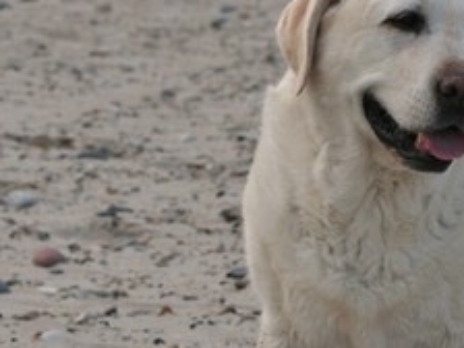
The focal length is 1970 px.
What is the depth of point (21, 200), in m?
7.938
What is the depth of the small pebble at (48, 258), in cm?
718.0
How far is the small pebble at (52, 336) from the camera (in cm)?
630.5
